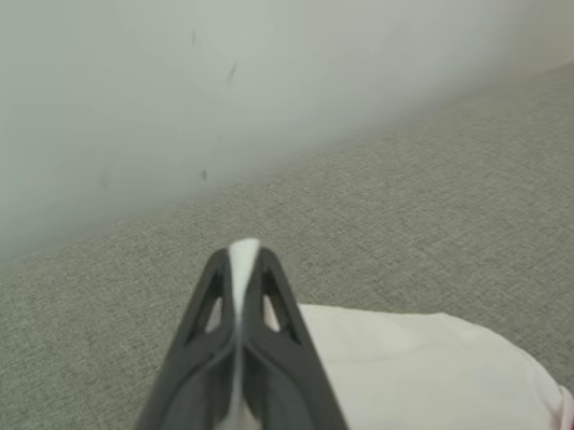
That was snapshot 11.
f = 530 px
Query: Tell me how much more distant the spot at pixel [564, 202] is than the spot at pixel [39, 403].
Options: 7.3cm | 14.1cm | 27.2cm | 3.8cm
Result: 14.1cm
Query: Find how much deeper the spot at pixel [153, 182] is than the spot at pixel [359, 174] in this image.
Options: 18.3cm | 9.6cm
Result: 9.6cm
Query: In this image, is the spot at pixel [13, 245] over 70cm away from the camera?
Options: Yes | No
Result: No
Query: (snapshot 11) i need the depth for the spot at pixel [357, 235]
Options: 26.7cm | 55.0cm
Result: 26.7cm
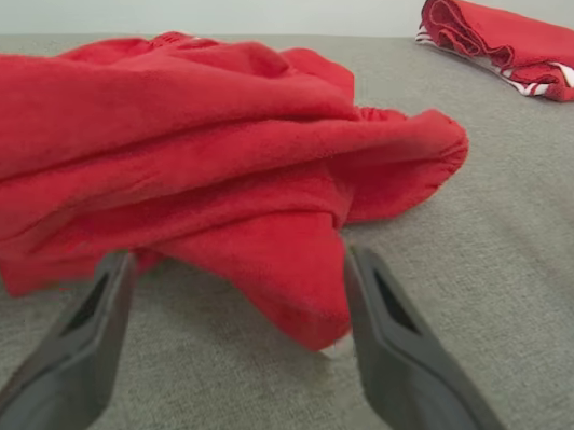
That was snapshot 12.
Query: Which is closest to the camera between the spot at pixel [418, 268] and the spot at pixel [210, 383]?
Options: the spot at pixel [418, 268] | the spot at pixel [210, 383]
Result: the spot at pixel [210, 383]
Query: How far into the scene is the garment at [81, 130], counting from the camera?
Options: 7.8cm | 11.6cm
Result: 11.6cm
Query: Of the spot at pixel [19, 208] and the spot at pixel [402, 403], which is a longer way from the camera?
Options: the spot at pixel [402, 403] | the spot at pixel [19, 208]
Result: the spot at pixel [19, 208]
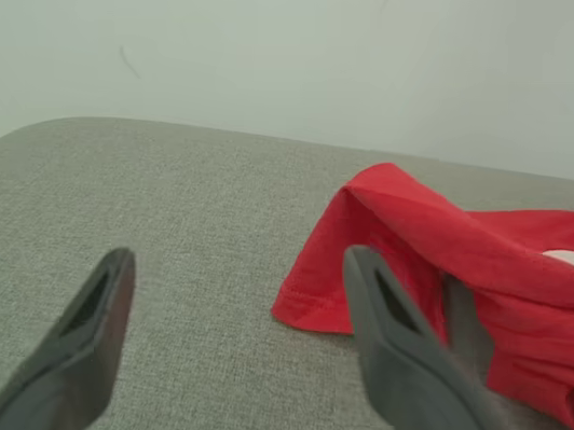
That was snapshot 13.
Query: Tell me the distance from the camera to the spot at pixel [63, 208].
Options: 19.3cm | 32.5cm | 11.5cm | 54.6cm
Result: 32.5cm
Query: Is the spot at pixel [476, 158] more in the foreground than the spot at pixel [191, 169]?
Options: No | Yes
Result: No
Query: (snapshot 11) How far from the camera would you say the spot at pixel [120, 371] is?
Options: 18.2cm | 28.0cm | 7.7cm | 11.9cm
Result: 18.2cm
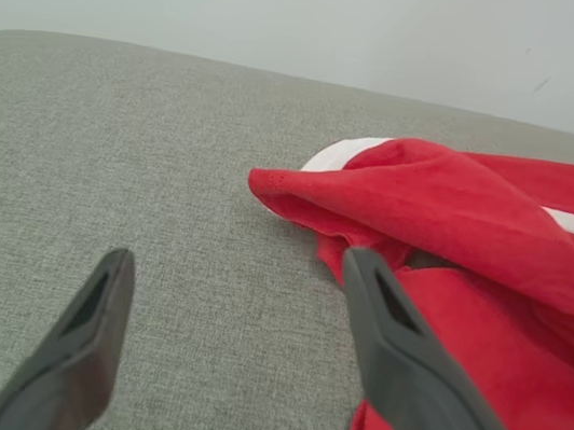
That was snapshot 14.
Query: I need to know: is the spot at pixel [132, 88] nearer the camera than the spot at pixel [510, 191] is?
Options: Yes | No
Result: No
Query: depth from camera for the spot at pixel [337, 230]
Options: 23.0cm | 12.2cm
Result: 23.0cm
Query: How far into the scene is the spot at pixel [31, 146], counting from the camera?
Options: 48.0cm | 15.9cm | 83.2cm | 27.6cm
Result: 27.6cm
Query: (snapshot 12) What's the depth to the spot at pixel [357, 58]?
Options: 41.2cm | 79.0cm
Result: 41.2cm
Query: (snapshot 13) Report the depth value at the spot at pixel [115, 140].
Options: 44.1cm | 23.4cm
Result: 44.1cm
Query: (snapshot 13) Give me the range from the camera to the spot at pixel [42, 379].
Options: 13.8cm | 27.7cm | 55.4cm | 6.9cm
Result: 6.9cm
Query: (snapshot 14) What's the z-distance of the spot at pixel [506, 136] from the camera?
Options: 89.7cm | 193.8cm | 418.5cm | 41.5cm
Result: 41.5cm
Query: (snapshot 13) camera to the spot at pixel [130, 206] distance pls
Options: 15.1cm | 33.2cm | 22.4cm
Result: 33.2cm
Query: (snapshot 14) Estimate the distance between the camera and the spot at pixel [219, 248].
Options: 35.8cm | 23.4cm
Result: 23.4cm
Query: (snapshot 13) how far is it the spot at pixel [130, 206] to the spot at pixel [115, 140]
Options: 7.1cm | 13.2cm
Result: 13.2cm
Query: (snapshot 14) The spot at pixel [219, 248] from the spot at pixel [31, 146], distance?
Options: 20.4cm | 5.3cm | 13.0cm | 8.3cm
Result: 13.0cm
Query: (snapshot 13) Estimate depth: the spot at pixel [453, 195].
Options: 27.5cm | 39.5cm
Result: 39.5cm
